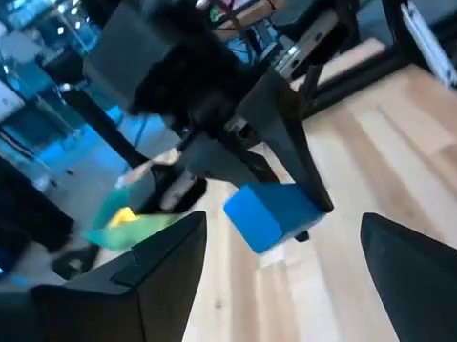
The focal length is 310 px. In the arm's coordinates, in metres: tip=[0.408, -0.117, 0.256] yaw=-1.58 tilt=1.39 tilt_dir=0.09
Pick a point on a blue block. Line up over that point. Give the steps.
Blue block: at (270, 217)
Spot straight below the gripper: (286, 227)
Offset right in the image: about -0.005 m
Offset up in the image: about 0.004 m
Image right, in the arm's axes = (cos(yaw), sin(yaw)) = (cos(-1.58), sin(-1.58)) = (-0.009, -1.000)
Image up, in the arm's axes = (-sin(yaw), cos(yaw)) = (1.000, -0.009)
Move = offset right * image right + offset up * image up = -0.005 * (-0.009, -1.000) + 0.004 * (1.000, -0.009) = (0.004, 0.005) m
Target = tip + move = (0.408, -0.117) + (0.004, 0.005) = (0.412, -0.112) m
Distance to move = sqrt(0.004^2 + 0.005^2) = 0.006 m
Lined up already (within 0.02 m)? 0.006 < 0.02, so yes
